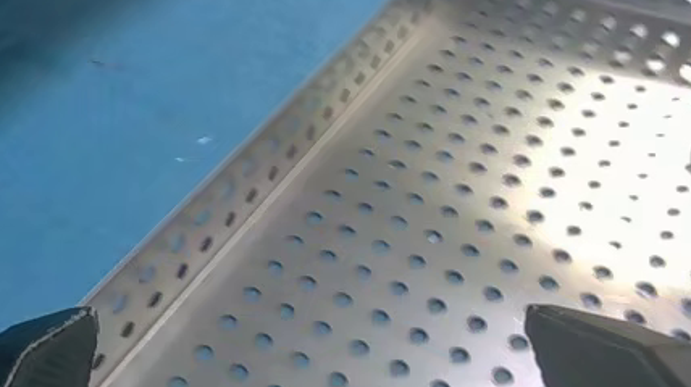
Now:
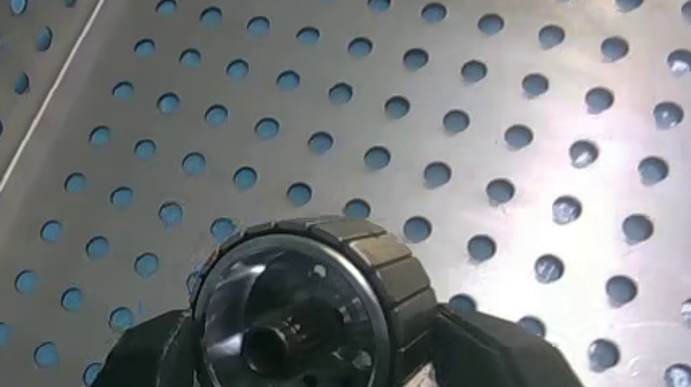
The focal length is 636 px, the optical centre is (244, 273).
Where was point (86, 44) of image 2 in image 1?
[231, 253]
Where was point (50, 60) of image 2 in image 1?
[205, 258]
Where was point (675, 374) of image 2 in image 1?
out of view
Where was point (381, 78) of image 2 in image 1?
[450, 331]
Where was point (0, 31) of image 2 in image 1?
[187, 233]
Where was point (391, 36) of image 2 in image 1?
[461, 303]
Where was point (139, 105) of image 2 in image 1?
[264, 307]
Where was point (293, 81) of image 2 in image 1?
[383, 317]
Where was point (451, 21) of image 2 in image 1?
[505, 303]
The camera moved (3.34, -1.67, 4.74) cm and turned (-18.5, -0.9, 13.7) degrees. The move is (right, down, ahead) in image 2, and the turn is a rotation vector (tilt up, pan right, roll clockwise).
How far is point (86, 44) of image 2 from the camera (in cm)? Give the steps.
Same point in image 1: (231, 253)
Lens distortion: small
With the camera's turn undone = (231, 253) rotated by (18.5, 0.9, -13.7) degrees = (210, 43)
Disparity in x = 210 - 86 = 124 px
Pixels from centre = 210 - 244 = -34 px
Depth = (focal length * move right - pixels from centre * move ahead) / disparity = (636 * 3.34 - (-34) * 4.74) / 124 = (2124.24 - (-161.16)) / 124 = 2285.4 / 124 = 18.4 cm
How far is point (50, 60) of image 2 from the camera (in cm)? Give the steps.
Same point in image 1: (205, 258)
Lens distortion: small
With the camera's turn undone = (205, 258) rotated by (18.5, 0.9, -13.7) degrees = (185, 55)
Disparity in x = 185 - 50 = 135 px
Pixels from centre = 185 - 244 = -59 px
Depth = (focal length * move right - pixels from centre * move ahead) / disparity = (636 * 3.34 - (-59) * 4.74) / 135 = (2124.24 - (-279.66)) / 135 = 2403.9 / 135 = 17.8 cm
